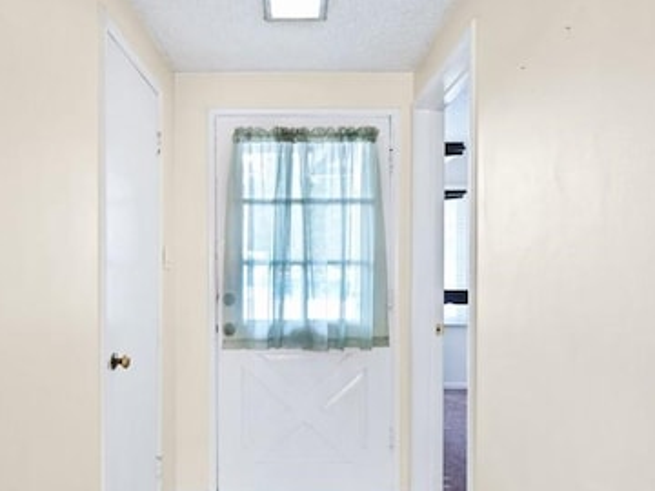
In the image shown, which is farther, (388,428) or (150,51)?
(388,428)

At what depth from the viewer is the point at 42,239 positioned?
4.77ft

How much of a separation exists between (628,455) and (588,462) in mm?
162

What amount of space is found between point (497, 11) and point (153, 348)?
1.90 m

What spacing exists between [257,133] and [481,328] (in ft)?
5.46

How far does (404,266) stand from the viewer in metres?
3.24

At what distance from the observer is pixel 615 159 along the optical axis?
1274 millimetres

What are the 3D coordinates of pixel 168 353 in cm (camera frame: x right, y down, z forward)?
(-82, 55, 295)

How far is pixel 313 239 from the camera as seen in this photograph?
3.18 meters

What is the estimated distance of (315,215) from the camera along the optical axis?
125 inches

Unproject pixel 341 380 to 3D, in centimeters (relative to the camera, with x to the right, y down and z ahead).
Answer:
(6, 74, 325)

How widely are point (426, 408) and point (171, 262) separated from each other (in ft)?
5.06

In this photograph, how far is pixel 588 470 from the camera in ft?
4.46

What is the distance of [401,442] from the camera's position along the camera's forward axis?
3.25 m

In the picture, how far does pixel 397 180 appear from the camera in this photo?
10.7 feet

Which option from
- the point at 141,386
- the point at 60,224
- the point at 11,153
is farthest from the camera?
the point at 141,386

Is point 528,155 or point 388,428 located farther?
point 388,428

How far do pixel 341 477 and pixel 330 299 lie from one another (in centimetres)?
98

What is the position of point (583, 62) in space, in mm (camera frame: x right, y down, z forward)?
(551, -398, 1409)

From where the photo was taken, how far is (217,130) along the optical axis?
3.21 metres

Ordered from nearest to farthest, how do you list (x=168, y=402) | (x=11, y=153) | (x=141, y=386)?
(x=11, y=153) → (x=141, y=386) → (x=168, y=402)

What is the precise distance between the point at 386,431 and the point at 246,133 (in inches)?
69.8

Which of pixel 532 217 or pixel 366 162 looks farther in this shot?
pixel 366 162
